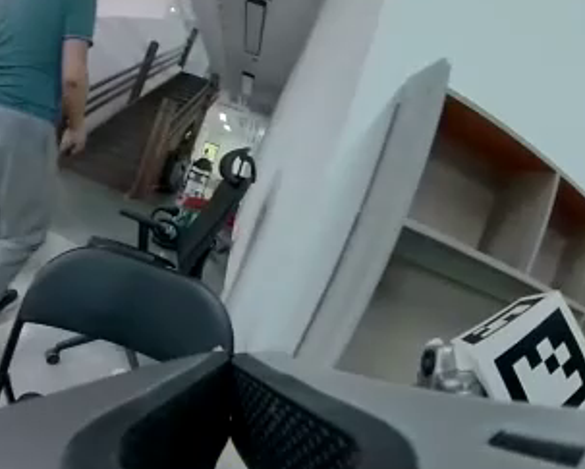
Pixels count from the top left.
Taking depth into account, what's the distance between the teal shirt at (24, 91) and the spot at pixel (473, 99)? (in inches) Just the number.
48.9

Where along the depth axis is the teal shirt at (24, 91), counting from the camera? (in inches) Just the number.
24.2

How far apart, point to point, are the spot at pixel (439, 130) and the spot at pixel (230, 2)? (in inches) Just the number.
127.5

Depth estimate for the spot at pixel (473, 99), please. (in inches) Just the number.
21.4

Which of these two is further from the camera: the spot at pixel (464, 20), the spot at pixel (138, 97)?
spot at pixel (138, 97)

I'd like the distance from the camera to the spot at pixel (230, 2). (in inches) Just the number.
102.2

Using depth, how far is the spot at pixel (138, 97) from the spot at pixel (232, 176)? (in inches) Just the number.
169.6

Q: distance between the spot at pixel (464, 20) and the spot at pixel (85, 282)? (in inches) Just the number.
37.7

